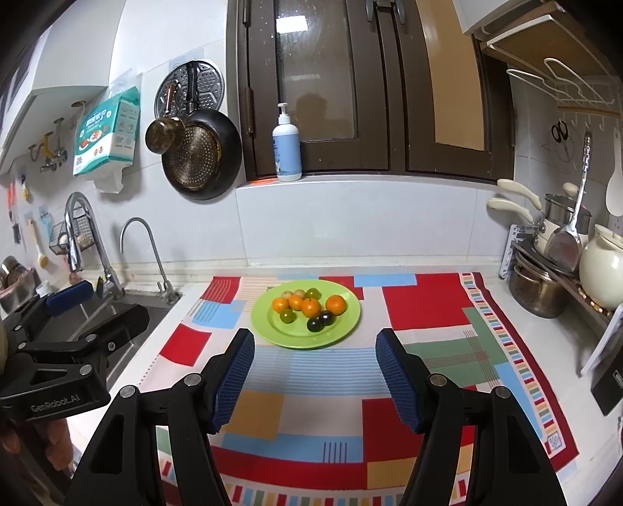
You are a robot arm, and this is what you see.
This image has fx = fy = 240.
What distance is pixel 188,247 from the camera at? Approx. 61.4 centimetres
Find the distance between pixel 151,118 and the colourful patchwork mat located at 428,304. Approx. 84.3 centimetres
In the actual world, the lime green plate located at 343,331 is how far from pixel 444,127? Approx. 55.2 centimetres
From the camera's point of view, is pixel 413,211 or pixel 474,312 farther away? Pixel 413,211
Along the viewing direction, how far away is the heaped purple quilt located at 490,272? Heaped purple quilt not visible
